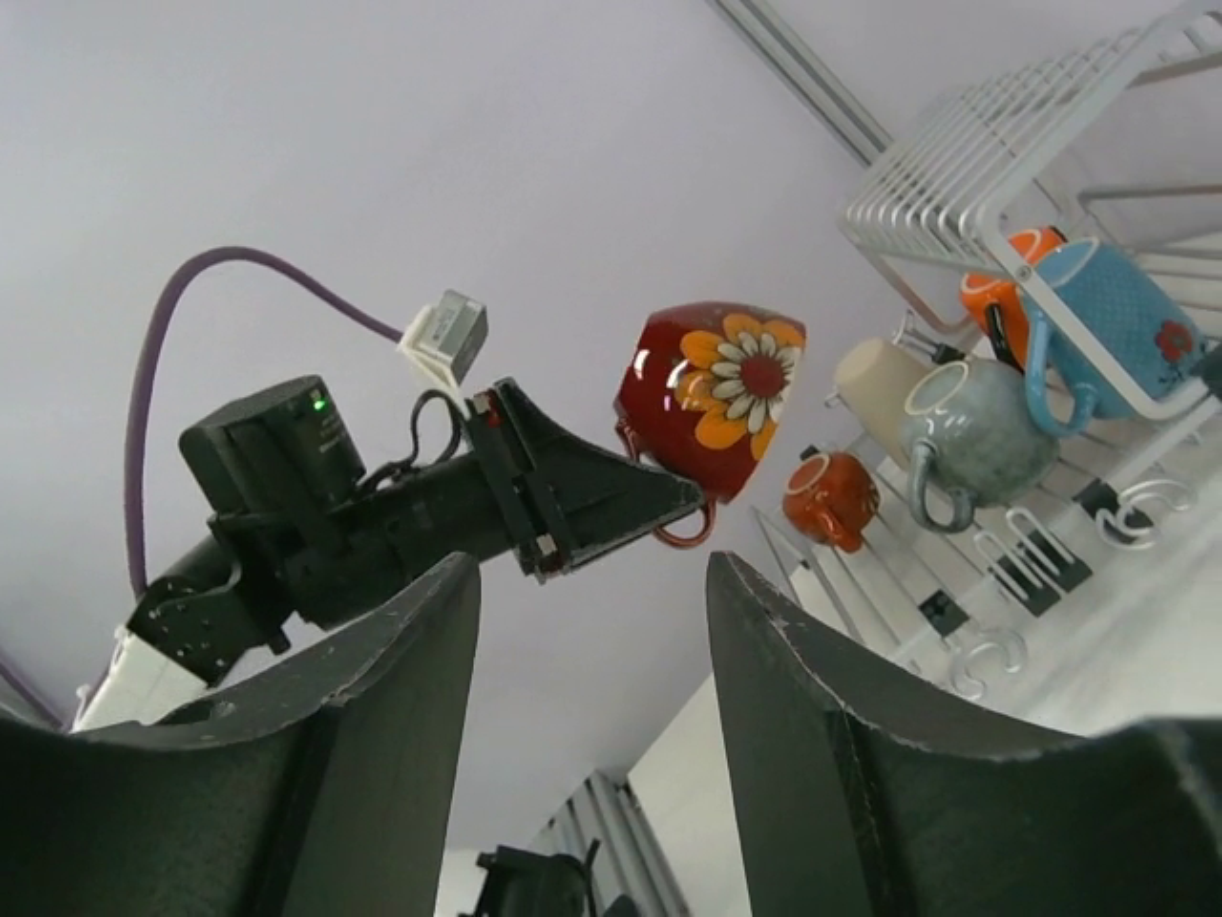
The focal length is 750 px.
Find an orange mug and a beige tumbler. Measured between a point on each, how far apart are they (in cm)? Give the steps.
Orange mug: pixel (829, 505), depth ≈ 63.6 cm
Beige tumbler: pixel (875, 373), depth ≈ 61.1 cm
Difference across the image ≈ 11.3 cm
Depth difference = 63.6 - 61.1 = 2.5 cm
Distance = sqrt(difference across the image^2 + depth difference^2) = sqrt(11.3^2 + 2.5^2) = 11.6 cm
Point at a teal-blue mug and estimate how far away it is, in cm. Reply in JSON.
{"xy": [1114, 297], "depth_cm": 46.0}
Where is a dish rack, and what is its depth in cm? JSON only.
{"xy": [974, 610], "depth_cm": 45.3}
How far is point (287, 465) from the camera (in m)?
0.331
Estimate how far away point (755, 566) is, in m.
0.843
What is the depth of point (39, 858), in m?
0.038
